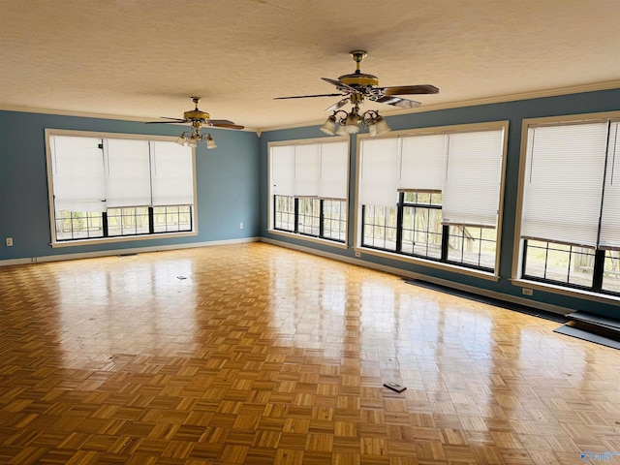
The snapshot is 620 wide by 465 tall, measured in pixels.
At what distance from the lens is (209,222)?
8664mm

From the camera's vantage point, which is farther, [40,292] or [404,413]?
[40,292]

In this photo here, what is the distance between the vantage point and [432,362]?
3.45 meters

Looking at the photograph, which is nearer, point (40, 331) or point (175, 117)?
point (40, 331)

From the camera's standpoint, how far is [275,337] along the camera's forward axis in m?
3.92

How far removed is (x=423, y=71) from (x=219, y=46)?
6.12ft

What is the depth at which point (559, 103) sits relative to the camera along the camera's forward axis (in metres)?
4.49

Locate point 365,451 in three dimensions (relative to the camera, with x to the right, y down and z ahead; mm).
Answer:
(315, 1242, 2350)

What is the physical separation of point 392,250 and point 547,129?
274cm

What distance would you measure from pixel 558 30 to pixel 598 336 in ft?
9.59

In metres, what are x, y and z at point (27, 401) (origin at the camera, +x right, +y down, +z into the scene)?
(-1.91, 1.15, 2.81)

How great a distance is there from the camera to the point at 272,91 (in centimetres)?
482

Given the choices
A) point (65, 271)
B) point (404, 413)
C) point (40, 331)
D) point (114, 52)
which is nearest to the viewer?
point (404, 413)

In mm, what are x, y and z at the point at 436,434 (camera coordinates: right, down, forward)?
(764, 1221, 2510)

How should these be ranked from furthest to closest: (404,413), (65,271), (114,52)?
1. (65,271)
2. (114,52)
3. (404,413)

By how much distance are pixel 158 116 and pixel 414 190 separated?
15.1 ft

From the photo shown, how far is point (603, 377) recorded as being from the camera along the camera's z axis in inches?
127

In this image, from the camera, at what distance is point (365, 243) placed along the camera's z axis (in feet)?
22.9

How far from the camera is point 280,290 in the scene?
5.47 metres

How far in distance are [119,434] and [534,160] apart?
15.6 feet

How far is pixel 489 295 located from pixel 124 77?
4.91 metres

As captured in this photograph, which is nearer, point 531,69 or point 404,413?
point 404,413

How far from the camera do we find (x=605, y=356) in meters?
3.61
